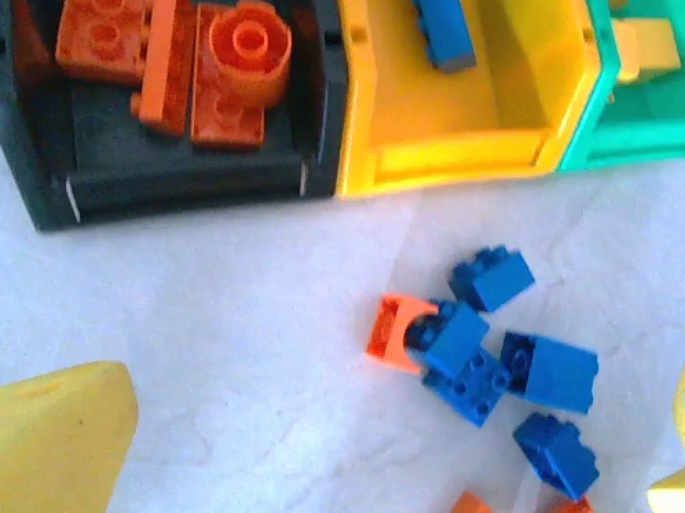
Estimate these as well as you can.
An instruction says 'move ___ from the blue lego near (484, 282) to reach the orange two-by-four brick near (102, 30)' in the camera's view. Which word would make it wrong, left or right? right
To crop away whatever lies beyond the blue lego near (484, 282), on the side opposite the orange two-by-four brick near (102, 30), which edge of the image would you trim, left or right? right
With scissors working up from the picture's bottom, which of the orange two-by-four brick near (102, 30) or the blue lego near (484, 282) do they reach first? the blue lego
